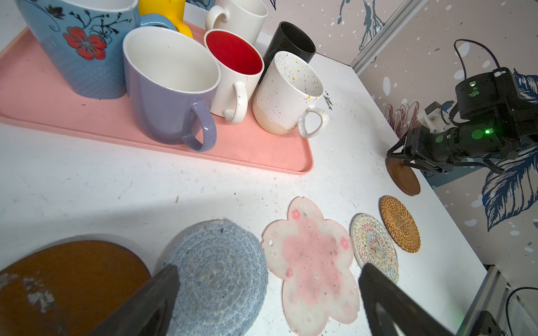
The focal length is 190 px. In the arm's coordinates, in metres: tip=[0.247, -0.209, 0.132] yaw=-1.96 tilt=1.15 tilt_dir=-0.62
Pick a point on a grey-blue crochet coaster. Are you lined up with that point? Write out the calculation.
Grey-blue crochet coaster: pixel (217, 256)
Spot straight below the gripper: (208, 290)
Offset right in the image ~ 0.003 m
Offset up in the image ~ 0.028 m
Image right, in the arm's axes = (cos(yaw), sin(yaw)) = (cos(-1.96), sin(-1.96)) = (-0.379, -0.925)
Image up, in the arm's axes = (-sin(yaw), cos(yaw)) = (0.925, -0.379)
Move = offset right * image right + offset up * image up = 0.003 * (-0.379, -0.925) + 0.028 * (0.925, -0.379) = (0.025, -0.013) m
New position = tip + move = (0.247, -0.209) + (0.025, -0.013) = (0.272, -0.222) m
Length of the move = sqrt(0.025**2 + (-0.013)**2) = 0.028 m
Lined up (within 0.02 m)? 0.028 >= 0.02, so no
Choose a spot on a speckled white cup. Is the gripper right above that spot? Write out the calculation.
Speckled white cup: pixel (290, 90)
Spot straight below the gripper: (208, 290)
Offset right in the image ~ 0.050 m
Offset up in the image ~ 0.210 m
Image right, in the arm's axes = (cos(yaw), sin(yaw)) = (cos(-1.96), sin(-1.96)) = (-0.379, -0.925)
Image up, in the arm's axes = (-sin(yaw), cos(yaw)) = (0.925, -0.379)
Move = offset right * image right + offset up * image up = 0.050 * (-0.379, -0.925) + 0.210 * (0.925, -0.379) = (0.175, -0.126) m
New position = tip + move = (0.247, -0.209) + (0.175, -0.126) = (0.422, -0.335) m
Length of the move = sqrt(0.175**2 + (-0.126)**2) = 0.216 m
Lined up (within 0.02 m)? 0.216 >= 0.02, so no
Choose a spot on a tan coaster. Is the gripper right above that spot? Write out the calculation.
Tan coaster: pixel (398, 221)
Spot straight below the gripper: (208, 290)
Offset right in the image ~ 0.363 m
Offset up in the image ~ 0.121 m
Image right, in the arm's axes = (cos(yaw), sin(yaw)) = (cos(-1.96), sin(-1.96)) = (-0.379, -0.925)
Image up, in the arm's axes = (-sin(yaw), cos(yaw)) = (0.925, -0.379)
Move = offset right * image right + offset up * image up = 0.363 * (-0.379, -0.925) + 0.121 * (0.925, -0.379) = (-0.026, -0.382) m
New position = tip + move = (0.247, -0.209) + (-0.026, -0.382) = (0.221, -0.591) m
Length of the move = sqrt((-0.026)**2 + (-0.382)**2) = 0.383 m
Lined up (within 0.02 m)? 0.383 >= 0.02, so no
